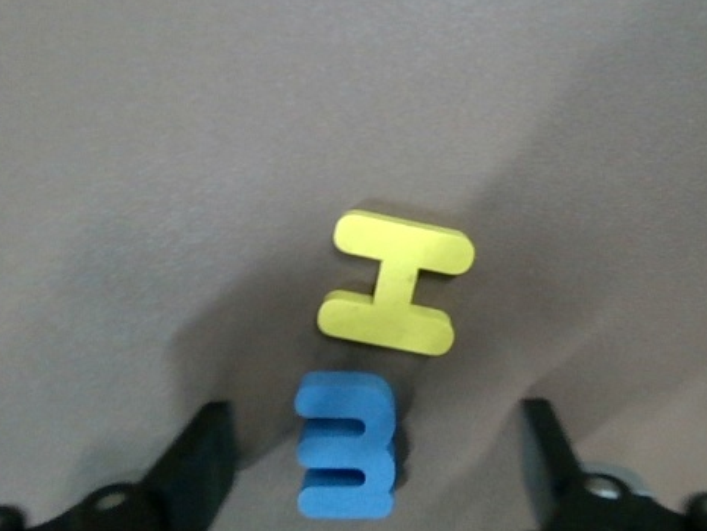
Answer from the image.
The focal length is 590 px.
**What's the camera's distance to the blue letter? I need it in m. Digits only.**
0.143

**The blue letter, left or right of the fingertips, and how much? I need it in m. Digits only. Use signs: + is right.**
-0.006

